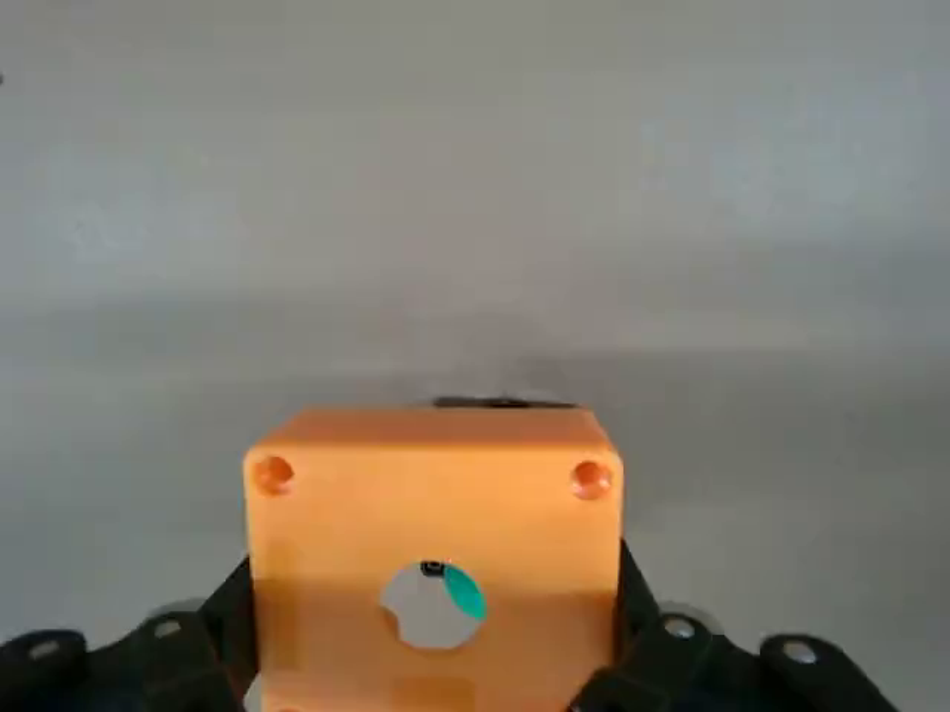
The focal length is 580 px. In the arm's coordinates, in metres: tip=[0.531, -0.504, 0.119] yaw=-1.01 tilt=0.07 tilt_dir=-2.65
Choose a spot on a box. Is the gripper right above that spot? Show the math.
Box: at (429, 512)
Where the gripper would land: (447, 550)
Error right in the image ~ -0.001 m
Error up in the image ~ 0.029 m
Image right, in the arm's axes = (cos(yaw), sin(yaw)) = (cos(-1.01), sin(-1.01)) = (0.532, -0.847)
Image up, in the arm's axes = (-sin(yaw), cos(yaw)) = (0.847, 0.532)
Move = error right * image right + error up * image up = -0.001 * (0.532, -0.847) + 0.029 * (0.847, 0.532) = (0.024, 0.016) m
New position = tip + move = (0.531, -0.504) + (0.024, 0.016) = (0.555, -0.488) m
Distance to move = sqrt(0.024**2 + 0.016**2) = 0.029 m
Lined up (within 0.02 m)? 0.029 >= 0.02, so no
